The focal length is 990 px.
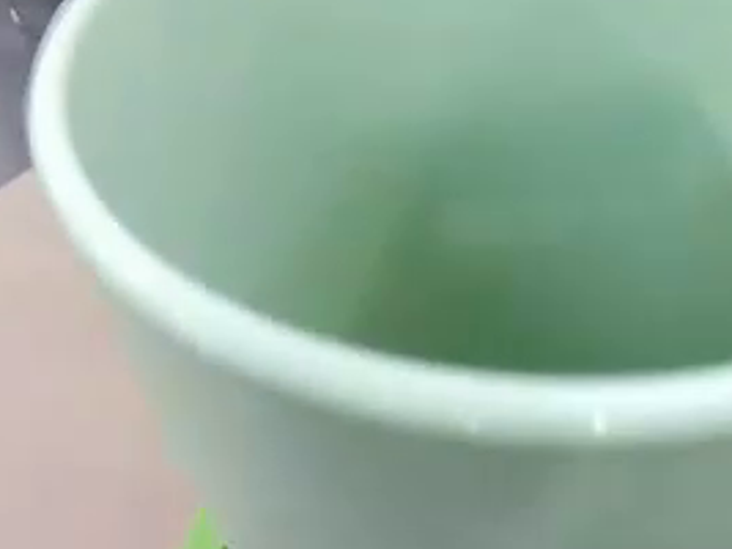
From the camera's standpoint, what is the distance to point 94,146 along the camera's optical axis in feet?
0.291

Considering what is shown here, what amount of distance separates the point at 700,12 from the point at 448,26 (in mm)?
29

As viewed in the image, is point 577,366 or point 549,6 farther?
point 577,366

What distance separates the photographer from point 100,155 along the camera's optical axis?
89 mm

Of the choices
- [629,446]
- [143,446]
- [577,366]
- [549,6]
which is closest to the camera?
[629,446]

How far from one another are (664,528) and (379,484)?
1.8cm

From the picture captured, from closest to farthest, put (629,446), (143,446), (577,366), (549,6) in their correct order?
1. (629,446)
2. (549,6)
3. (577,366)
4. (143,446)

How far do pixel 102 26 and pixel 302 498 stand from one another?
5.1 centimetres

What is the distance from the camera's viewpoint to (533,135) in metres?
0.121

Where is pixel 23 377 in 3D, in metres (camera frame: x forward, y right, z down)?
(0.266, -0.096, 0.029)

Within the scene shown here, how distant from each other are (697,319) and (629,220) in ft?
0.056

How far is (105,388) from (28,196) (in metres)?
0.095

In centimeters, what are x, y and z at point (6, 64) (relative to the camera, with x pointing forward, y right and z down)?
(220.1, -85.6, -47.8)

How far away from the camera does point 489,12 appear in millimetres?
111

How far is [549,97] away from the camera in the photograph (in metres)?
0.117

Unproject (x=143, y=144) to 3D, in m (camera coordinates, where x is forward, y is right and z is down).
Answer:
(0.097, -0.022, -0.013)

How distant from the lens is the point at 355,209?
0.124m

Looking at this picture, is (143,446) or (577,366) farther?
(143,446)

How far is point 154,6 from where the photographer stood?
0.314 ft

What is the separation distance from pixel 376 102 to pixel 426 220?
2.0cm

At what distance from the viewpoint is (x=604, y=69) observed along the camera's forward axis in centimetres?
11.2

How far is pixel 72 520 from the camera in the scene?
0.762 ft
